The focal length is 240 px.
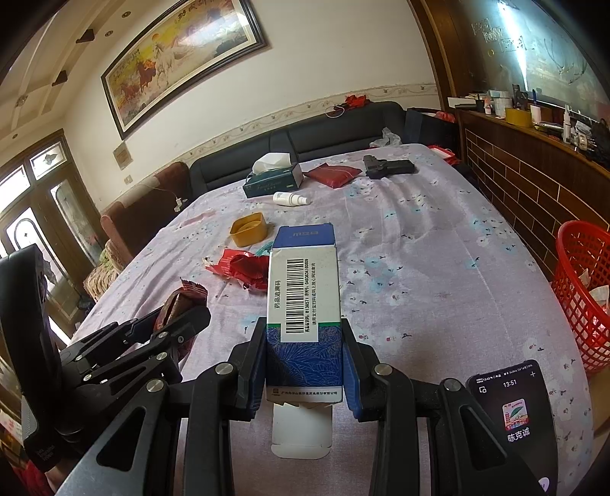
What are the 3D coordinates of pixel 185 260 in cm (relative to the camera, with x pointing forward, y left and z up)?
(45.2, 24.3, 0.7)

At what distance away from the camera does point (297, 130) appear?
1.459 m

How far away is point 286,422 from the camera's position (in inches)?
3.56

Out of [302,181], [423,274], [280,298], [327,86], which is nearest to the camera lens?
[280,298]

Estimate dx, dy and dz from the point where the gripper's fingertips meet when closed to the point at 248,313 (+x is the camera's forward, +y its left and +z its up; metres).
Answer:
(0.147, 0.065, -0.023)

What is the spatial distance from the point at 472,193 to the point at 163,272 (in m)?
0.627

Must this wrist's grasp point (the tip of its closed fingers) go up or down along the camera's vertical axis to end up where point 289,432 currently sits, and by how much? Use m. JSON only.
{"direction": "down", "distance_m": 0.041}

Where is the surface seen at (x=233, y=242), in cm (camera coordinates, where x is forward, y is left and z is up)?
(44.3, 13.3, 4.1)

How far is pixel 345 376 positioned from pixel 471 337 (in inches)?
6.07

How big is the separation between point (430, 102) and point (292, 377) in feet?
6.438

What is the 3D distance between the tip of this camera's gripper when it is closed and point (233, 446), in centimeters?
13.4

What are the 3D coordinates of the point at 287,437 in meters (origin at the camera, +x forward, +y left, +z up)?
(0.086, 0.006, -0.080)

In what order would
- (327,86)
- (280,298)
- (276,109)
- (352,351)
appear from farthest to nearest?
1. (276,109)
2. (327,86)
3. (280,298)
4. (352,351)

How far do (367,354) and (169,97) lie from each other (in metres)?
2.469

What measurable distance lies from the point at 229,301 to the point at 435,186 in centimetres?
41.3

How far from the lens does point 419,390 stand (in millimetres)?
66

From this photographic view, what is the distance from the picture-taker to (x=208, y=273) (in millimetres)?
381

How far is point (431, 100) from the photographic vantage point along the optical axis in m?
1.232

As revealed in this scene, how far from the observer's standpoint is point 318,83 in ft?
4.471

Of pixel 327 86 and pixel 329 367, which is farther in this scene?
pixel 327 86

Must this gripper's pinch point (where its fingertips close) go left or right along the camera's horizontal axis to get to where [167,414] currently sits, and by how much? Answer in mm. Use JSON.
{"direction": "left", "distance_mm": 45}

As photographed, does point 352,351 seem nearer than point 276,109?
Yes

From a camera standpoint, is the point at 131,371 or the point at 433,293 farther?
the point at 433,293

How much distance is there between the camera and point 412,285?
231 millimetres

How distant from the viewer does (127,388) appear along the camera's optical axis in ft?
0.253

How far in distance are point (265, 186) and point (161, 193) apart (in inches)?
61.65

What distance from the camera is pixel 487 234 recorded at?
0.239 m
